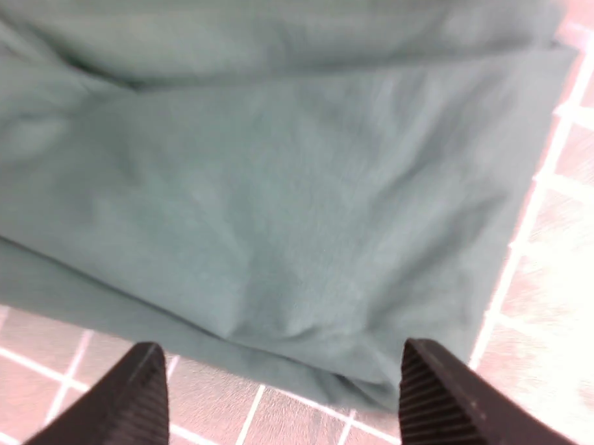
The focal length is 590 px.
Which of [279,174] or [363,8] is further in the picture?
[363,8]

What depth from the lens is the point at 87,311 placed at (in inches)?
11.67

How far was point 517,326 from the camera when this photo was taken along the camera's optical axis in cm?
31.9

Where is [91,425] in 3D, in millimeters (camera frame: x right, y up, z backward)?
(-29, -29, -81)

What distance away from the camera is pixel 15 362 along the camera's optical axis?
0.319 m

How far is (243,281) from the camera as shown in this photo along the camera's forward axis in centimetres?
28.1

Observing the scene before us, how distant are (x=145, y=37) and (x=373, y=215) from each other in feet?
0.538

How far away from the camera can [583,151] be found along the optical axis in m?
0.332

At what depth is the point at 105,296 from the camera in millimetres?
292

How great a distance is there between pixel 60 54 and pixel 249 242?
15.8 centimetres

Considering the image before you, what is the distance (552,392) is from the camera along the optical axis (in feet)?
1.033

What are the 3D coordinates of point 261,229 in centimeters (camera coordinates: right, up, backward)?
(-1.7, -0.4, -28.1)

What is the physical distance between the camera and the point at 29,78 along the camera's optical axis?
12.04 inches

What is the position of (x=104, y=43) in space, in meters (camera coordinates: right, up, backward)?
(-0.109, 0.102, -0.330)

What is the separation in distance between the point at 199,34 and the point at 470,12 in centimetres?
14.5

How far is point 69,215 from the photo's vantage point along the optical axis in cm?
28.0

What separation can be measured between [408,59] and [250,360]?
181mm

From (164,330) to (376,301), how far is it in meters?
0.108

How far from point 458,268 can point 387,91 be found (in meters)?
0.097
